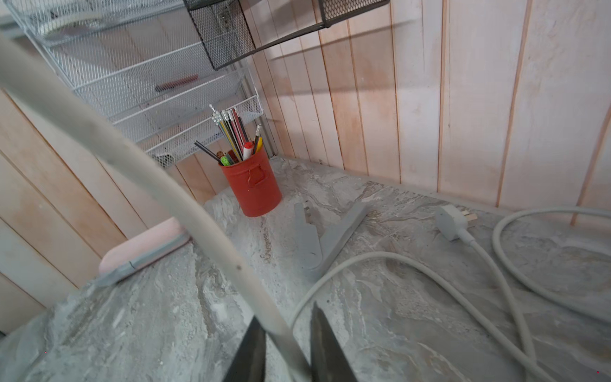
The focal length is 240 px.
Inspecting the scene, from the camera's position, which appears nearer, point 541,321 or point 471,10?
point 541,321

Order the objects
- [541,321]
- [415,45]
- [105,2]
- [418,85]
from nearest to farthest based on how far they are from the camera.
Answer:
[541,321] < [415,45] < [418,85] < [105,2]

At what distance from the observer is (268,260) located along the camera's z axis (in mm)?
370

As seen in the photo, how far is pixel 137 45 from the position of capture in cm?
46.8

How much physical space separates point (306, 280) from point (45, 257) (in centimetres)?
58.5

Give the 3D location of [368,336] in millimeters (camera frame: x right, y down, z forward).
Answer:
(63, 138, 245)

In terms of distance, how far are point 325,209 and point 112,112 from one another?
0.460 metres

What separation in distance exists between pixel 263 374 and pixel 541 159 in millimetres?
370

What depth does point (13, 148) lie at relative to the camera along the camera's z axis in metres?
0.409

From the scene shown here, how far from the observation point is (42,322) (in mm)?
415

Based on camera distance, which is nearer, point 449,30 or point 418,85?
point 449,30

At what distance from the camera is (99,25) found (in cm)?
39.1

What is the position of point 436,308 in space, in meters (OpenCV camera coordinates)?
(0.131, 0.110, 0.248)

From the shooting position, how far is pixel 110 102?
1.459 feet

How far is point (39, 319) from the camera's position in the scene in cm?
42.6

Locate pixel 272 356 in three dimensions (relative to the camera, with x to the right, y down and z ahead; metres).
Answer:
(-0.037, 0.168, 0.256)

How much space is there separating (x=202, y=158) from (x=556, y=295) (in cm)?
67.1

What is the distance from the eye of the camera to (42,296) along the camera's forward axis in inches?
19.06

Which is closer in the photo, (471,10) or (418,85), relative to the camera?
(471,10)

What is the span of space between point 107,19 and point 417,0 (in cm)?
49.9

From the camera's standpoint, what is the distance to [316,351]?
76 mm

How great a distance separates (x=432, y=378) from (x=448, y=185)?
26.7 centimetres

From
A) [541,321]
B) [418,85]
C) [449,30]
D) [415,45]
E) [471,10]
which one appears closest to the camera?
[541,321]
